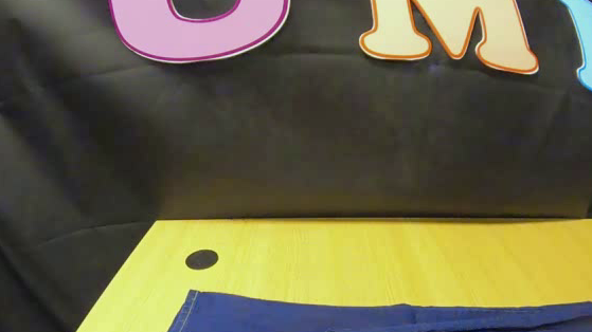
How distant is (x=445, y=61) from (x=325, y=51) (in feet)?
0.609

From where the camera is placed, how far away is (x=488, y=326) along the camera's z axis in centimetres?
31.4

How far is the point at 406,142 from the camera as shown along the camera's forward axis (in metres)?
0.528

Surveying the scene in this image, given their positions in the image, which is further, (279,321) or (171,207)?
(171,207)

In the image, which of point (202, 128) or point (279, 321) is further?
point (202, 128)

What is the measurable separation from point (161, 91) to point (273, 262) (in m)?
0.342

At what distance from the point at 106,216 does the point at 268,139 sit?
0.349 metres

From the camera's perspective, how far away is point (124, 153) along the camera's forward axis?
52.3 centimetres

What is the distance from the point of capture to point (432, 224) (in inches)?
22.59

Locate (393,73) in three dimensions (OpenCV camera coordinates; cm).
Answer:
(14.6, -16.3, 48.1)

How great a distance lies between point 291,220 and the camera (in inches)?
23.36

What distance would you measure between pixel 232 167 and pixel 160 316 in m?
0.288

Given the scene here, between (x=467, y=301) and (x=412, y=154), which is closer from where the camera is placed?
(x=467, y=301)

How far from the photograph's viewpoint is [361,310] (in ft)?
1.216

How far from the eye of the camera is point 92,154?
516 mm

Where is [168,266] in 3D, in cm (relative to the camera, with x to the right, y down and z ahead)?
(-19.3, 17.0, 46.5)

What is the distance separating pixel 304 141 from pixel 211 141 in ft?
0.475

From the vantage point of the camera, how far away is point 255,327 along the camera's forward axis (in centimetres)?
34.7

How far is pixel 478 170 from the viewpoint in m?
0.546

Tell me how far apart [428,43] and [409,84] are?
0.270 feet

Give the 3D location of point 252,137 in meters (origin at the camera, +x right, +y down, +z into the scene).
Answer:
(-0.066, -0.051, 0.524)
